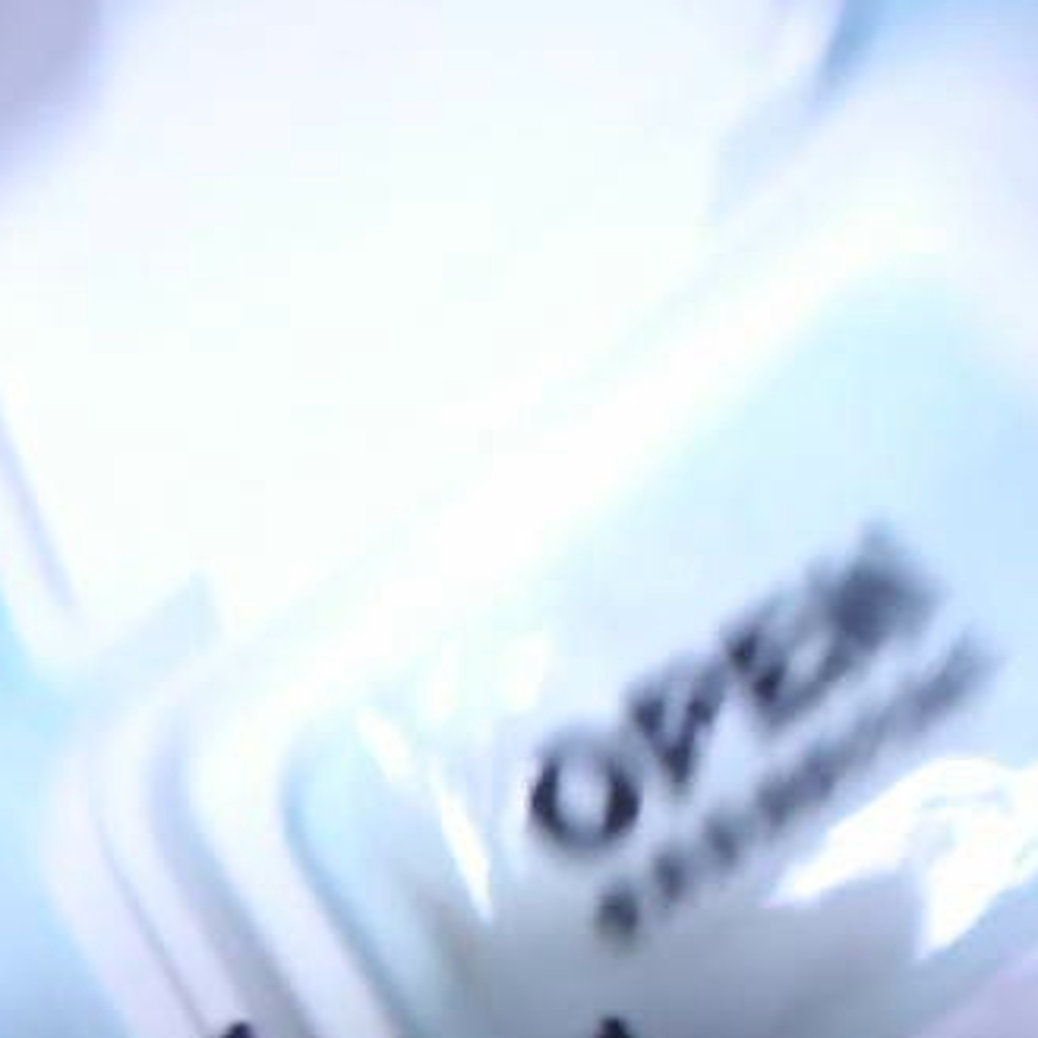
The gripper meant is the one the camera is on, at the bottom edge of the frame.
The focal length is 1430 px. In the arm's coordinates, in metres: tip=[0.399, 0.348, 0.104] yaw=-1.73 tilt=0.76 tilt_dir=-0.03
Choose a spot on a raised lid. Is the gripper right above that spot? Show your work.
Raised lid: at (386, 171)
Where the gripper would land: (504, 944)
Offset right in the image ~ -0.016 m
Offset up in the image ~ 0.074 m
Image right, in the arm's axes = (cos(yaw), sin(yaw)) = (cos(-1.73), sin(-1.73)) = (-0.159, -0.987)
Image up, in the arm's axes = (-sin(yaw), cos(yaw)) = (0.987, -0.159)
Move = offset right * image right + offset up * image up = -0.016 * (-0.159, -0.987) + 0.074 * (0.987, -0.159) = (0.076, 0.004) m
New position = tip + move = (0.399, 0.348) + (0.076, 0.004) = (0.475, 0.352) m
Length of the move = sqrt(0.076**2 + 0.004**2) = 0.076 m
Lined up (within 0.02 m)? 0.076 >= 0.02, so no
